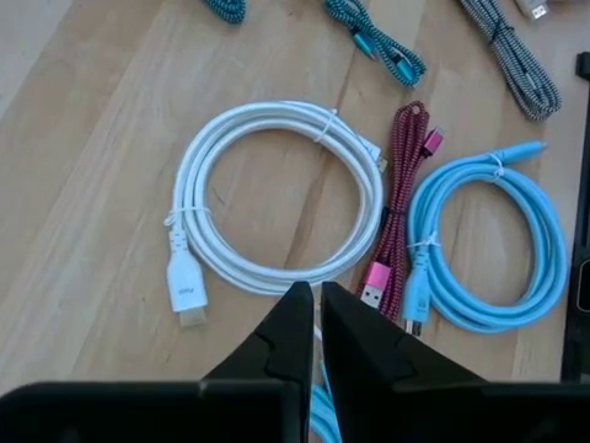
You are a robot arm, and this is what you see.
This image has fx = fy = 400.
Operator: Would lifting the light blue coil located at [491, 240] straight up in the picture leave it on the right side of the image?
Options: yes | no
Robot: yes
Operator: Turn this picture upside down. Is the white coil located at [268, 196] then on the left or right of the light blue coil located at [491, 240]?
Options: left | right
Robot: right
